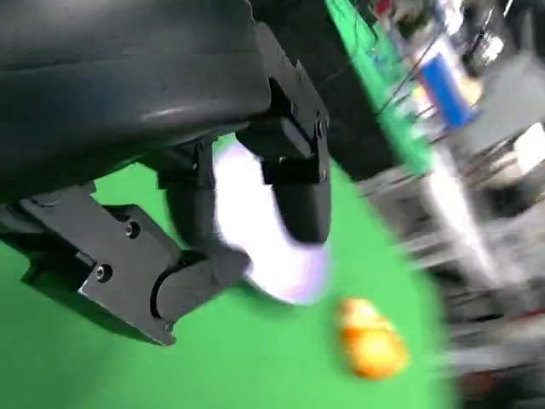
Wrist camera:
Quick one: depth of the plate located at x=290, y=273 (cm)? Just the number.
38.0

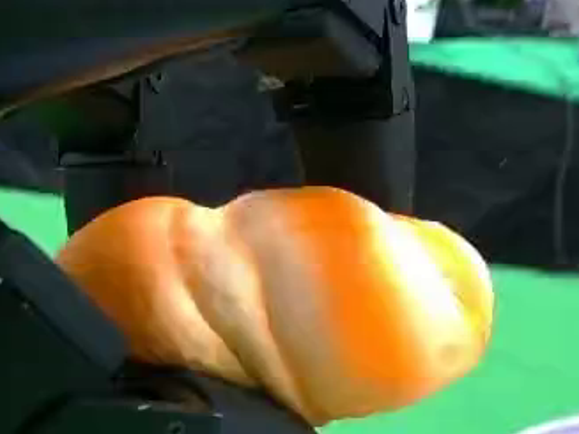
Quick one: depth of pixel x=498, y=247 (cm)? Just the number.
84.4

